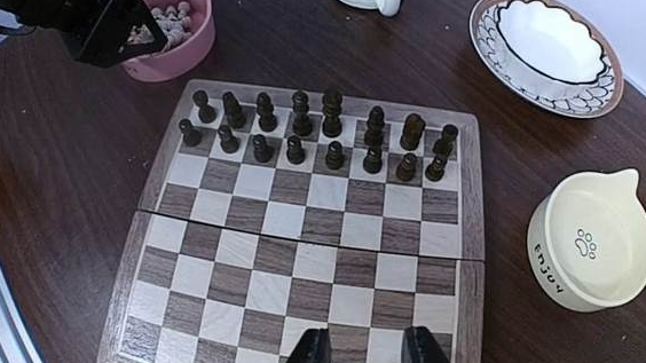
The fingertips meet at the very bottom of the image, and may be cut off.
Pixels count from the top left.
Estimate the distance from the fingertips to the pink bowl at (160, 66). -> 376 mm
How should I move, left or right, to get my gripper in line with the board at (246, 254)? -> Left
What is the projected distance from the fingertips to the board along the approach direction? -> 156 mm
